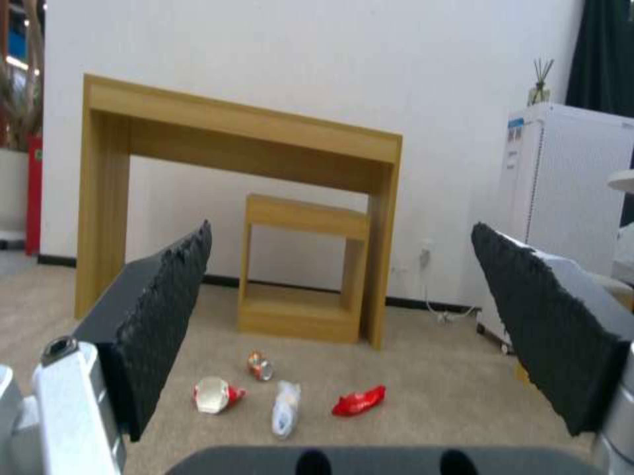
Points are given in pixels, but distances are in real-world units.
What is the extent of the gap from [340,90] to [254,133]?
83.7 cm

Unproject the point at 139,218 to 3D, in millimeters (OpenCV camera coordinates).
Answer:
(-1092, -96, 1939)

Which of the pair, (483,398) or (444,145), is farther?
(444,145)

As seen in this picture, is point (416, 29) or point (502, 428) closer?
point (502, 428)

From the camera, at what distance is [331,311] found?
1604 millimetres

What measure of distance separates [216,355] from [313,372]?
1.266ft

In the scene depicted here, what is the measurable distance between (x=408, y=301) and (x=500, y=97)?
1.212 meters

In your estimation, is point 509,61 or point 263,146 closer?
point 263,146

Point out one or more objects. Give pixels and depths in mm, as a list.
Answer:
- reed diffuser (541,82): 1694 mm

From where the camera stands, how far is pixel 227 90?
1.930 m

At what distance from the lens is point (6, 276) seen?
64.36 inches

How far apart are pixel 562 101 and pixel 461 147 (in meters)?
0.796

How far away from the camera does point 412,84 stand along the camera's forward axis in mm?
2061

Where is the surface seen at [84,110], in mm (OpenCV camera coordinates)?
(-941, -391, 1273)

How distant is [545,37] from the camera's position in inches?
85.31

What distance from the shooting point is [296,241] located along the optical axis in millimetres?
2055

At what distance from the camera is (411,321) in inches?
77.67

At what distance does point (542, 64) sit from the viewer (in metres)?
2.164
